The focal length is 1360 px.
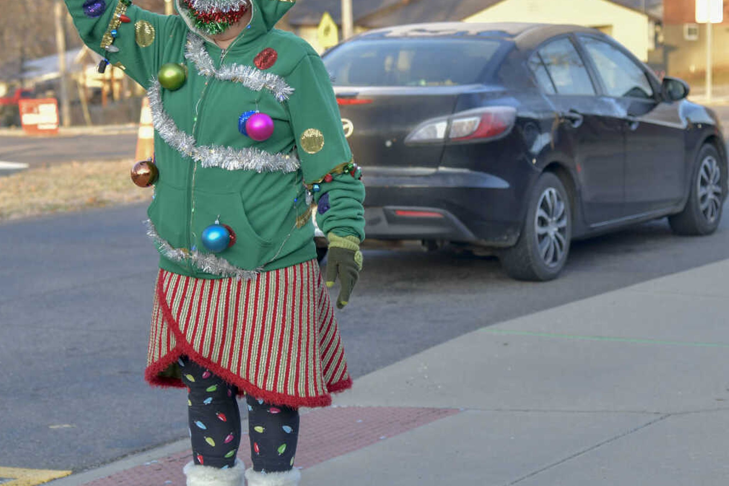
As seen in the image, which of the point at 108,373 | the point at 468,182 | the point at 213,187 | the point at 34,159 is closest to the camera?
the point at 213,187

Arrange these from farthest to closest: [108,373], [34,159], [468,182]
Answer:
[34,159] → [468,182] → [108,373]

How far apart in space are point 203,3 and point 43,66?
7560cm

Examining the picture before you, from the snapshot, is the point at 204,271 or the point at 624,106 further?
the point at 624,106

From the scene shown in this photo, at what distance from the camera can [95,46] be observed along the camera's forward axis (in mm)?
3647

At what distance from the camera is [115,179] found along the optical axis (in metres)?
15.5

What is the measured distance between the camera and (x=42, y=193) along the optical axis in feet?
46.6

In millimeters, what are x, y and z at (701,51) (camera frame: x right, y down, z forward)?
(14423, -8202, 58168)

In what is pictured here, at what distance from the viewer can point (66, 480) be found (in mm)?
4754

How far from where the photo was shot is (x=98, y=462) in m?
5.00

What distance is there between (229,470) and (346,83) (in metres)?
5.25

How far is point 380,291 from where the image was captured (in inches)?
332

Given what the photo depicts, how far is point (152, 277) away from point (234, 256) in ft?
18.3

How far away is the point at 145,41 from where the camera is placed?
143 inches

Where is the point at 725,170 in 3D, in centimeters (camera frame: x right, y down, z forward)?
(286, -57, 1079)

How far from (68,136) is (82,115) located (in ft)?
128

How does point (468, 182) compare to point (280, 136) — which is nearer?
point (280, 136)

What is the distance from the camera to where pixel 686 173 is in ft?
33.3

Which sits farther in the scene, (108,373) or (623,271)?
(623,271)

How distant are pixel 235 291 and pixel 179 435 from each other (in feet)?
6.57

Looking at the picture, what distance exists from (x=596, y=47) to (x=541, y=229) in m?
1.75

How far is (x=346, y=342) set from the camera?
7.00 m

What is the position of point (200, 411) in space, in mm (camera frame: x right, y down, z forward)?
(-439, 451, 3632)
